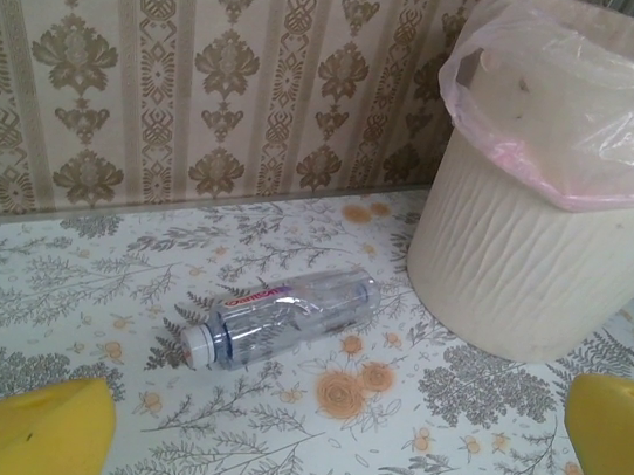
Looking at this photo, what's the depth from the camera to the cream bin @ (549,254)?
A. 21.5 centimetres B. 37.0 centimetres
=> B
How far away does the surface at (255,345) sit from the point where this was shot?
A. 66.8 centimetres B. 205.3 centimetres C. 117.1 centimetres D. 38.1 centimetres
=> D
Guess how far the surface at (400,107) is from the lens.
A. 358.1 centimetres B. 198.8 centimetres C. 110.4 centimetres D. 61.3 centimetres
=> D
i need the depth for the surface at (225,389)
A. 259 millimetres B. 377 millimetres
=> B
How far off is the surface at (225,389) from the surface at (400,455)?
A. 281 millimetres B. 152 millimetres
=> B
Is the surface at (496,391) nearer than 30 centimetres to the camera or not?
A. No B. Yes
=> A
